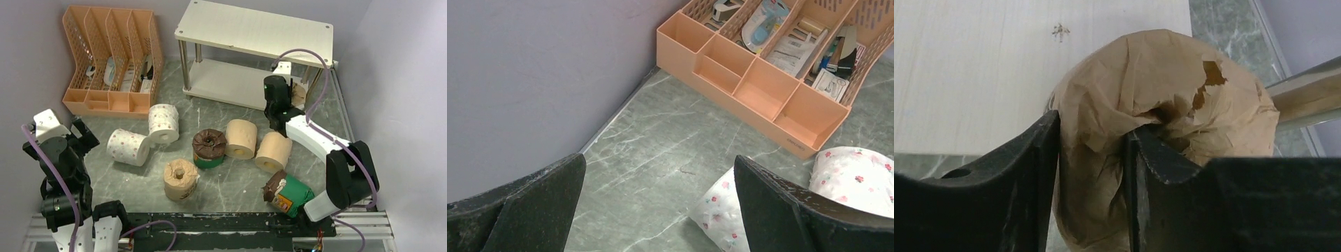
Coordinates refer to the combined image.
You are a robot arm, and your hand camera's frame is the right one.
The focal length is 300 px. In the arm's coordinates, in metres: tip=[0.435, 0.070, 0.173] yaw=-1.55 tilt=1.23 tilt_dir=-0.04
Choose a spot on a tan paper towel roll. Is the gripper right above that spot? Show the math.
Tan paper towel roll: at (1158, 99)
Spot straight below the gripper: (1096, 116)
Error right in the image ≈ 0.018 m
Error up in the image ≈ -0.001 m
Image right, in the arm's axes = (cos(yaw), sin(yaw)) = (cos(-1.55), sin(-1.55)) = (0.021, -1.000)
Image up, in the arm's axes = (-sin(yaw), cos(yaw)) = (1.000, 0.021)
Move = error right × image right + error up × image up = 0.018 × (0.021, -1.000) + (-0.001) × (1.000, 0.021) = (-0.001, -0.018) m
Target = tip + move = (0.435, 0.070) + (-0.001, -0.018) = (0.434, 0.052) m
Distance to move = √((-0.001)² + (-0.018)²) = 0.018 m
Lined up (within 0.02 m)? 0.018 < 0.02, so yes
